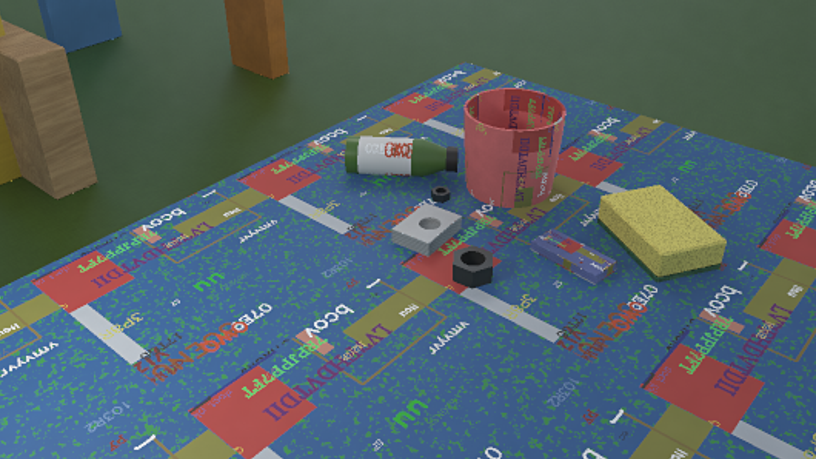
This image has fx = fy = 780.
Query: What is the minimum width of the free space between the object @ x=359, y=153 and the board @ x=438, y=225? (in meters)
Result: 0.068 m
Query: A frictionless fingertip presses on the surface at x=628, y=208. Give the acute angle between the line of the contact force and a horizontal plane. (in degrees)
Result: 89 deg
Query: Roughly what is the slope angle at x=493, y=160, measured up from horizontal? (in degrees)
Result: 86 deg
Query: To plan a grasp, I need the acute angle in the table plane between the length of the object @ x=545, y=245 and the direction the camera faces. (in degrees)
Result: 43 deg
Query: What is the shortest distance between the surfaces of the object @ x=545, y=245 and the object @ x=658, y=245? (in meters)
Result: 0.026 m
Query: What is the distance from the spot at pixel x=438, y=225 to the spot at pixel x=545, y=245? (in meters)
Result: 0.115 m
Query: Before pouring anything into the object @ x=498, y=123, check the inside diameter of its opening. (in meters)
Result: 0.105 m
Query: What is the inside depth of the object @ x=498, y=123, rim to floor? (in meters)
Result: 0.094 m
